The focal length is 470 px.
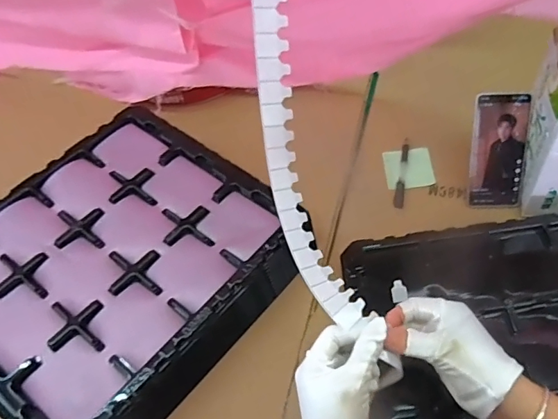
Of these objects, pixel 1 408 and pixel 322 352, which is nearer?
pixel 322 352

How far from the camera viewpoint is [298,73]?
0.866m

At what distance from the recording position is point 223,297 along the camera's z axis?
0.562m

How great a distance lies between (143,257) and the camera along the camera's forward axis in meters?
0.614

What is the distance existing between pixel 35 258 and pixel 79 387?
18.0 centimetres

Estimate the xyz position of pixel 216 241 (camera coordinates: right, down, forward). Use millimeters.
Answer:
(-72, 41, 612)

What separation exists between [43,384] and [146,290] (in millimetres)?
136

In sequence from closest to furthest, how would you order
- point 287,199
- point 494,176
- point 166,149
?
point 287,199
point 494,176
point 166,149

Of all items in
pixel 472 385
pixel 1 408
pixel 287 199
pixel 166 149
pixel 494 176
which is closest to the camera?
pixel 472 385

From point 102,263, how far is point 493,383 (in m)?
0.469

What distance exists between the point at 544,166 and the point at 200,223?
1.465 feet

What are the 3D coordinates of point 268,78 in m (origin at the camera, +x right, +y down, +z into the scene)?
(-0.005, -0.118, 0.447)

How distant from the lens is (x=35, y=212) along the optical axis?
680 mm

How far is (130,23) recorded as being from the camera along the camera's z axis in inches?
29.55

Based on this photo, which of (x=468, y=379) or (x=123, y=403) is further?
(x=123, y=403)

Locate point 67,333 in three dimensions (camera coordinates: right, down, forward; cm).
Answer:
(-22.7, 14.0, 57.1)

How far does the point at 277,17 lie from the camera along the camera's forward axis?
0.429m

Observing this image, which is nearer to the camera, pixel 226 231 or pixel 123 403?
pixel 123 403

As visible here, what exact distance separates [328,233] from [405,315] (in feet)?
0.925

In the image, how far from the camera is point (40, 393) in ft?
1.786

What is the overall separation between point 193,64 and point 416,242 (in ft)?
1.503

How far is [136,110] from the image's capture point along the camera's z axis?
0.750 m

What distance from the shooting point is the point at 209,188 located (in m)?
0.659
